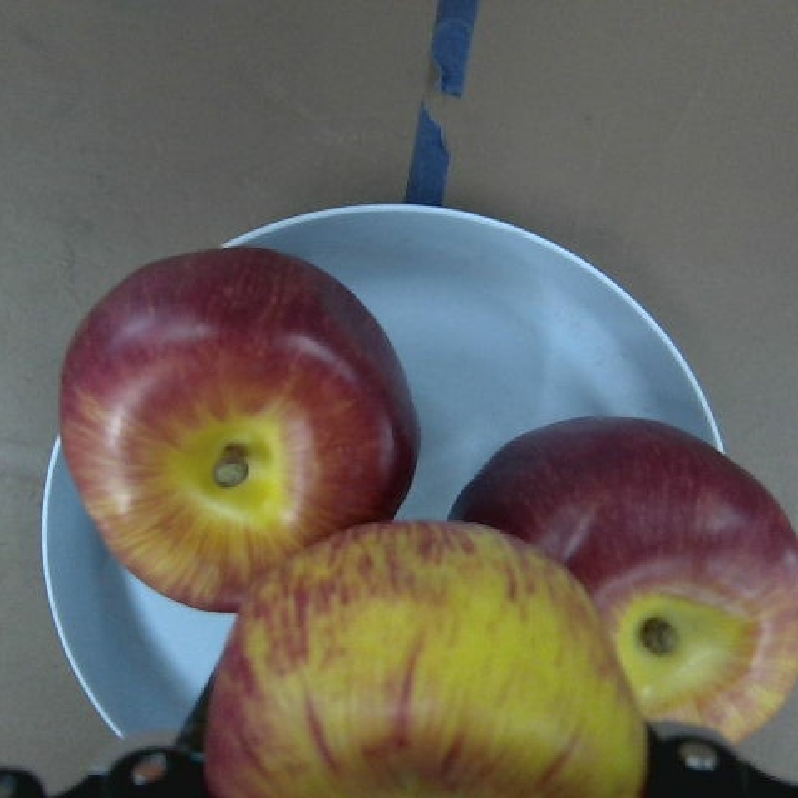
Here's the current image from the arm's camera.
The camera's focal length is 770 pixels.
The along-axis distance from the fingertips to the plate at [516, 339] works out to 5 cm.
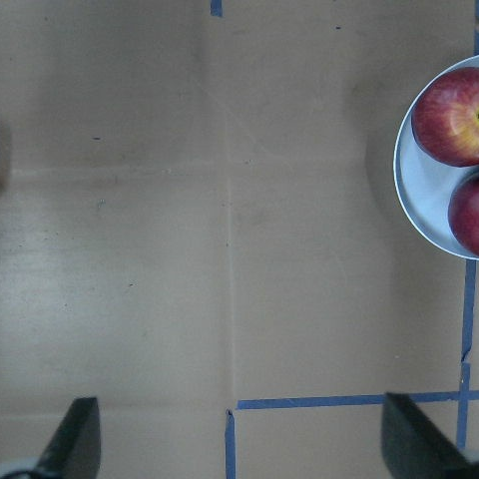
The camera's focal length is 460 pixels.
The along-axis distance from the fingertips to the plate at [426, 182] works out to 28 cm.
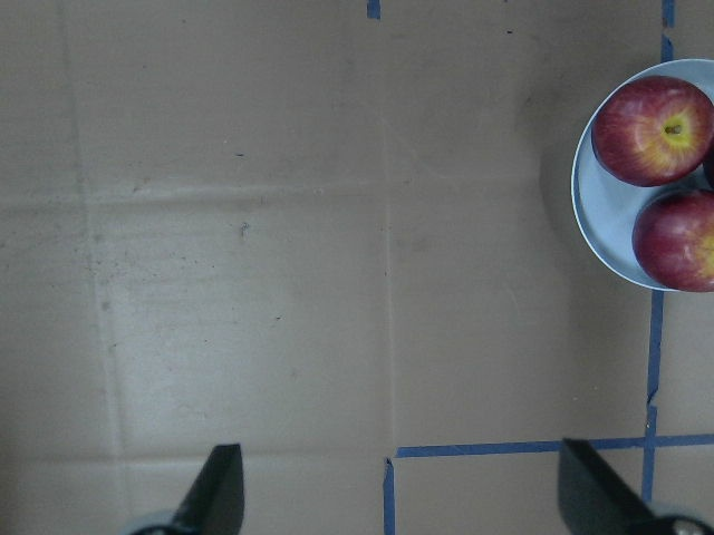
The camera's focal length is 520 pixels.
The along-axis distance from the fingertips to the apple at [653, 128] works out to 21 cm.
